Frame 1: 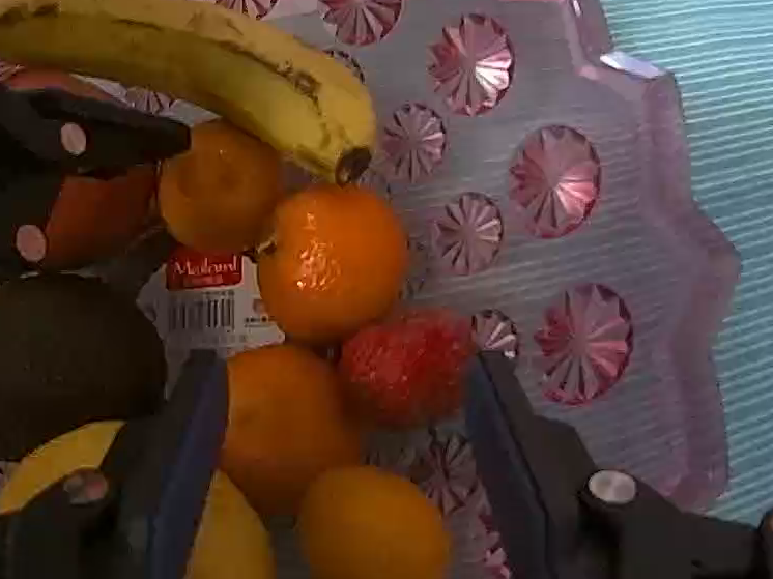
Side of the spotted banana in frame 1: left.
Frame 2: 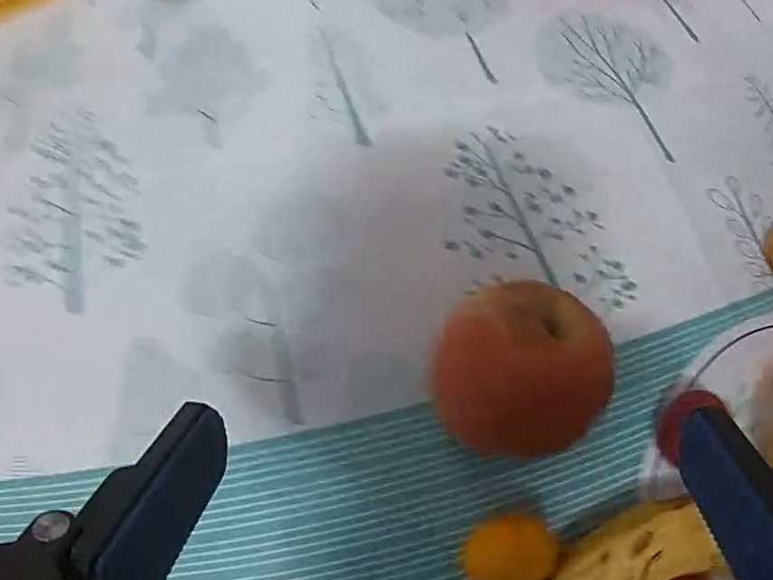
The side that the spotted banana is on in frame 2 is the right.
